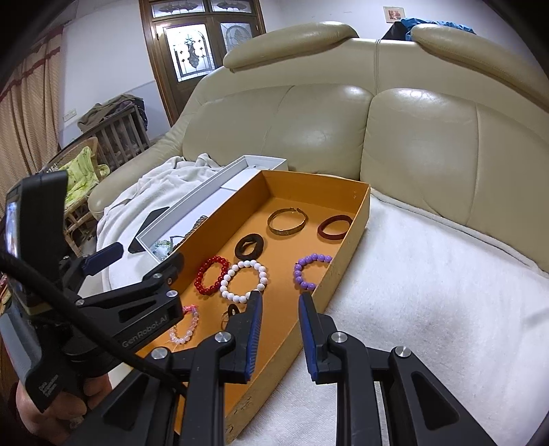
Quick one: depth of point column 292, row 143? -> Approximately 46.2 centimetres.
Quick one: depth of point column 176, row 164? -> Approximately 73.5 centimetres.
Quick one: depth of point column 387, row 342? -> Approximately 18.0 centimetres.
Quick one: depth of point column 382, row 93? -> Approximately 35.8 centimetres.
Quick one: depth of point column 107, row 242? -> Approximately 46.3 centimetres.
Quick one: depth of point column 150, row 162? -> Approximately 72.1 centimetres.
